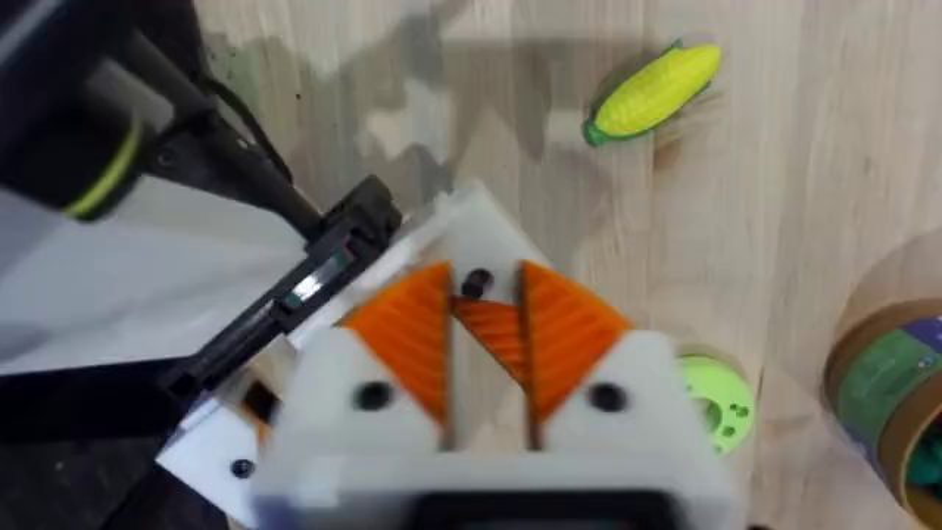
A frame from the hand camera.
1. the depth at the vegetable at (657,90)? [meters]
Roughly 0.323 meters from the viewpoint.
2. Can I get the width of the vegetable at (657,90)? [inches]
I'd put it at 1.4 inches.
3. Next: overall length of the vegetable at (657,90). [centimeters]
Approximately 9.4 centimeters.
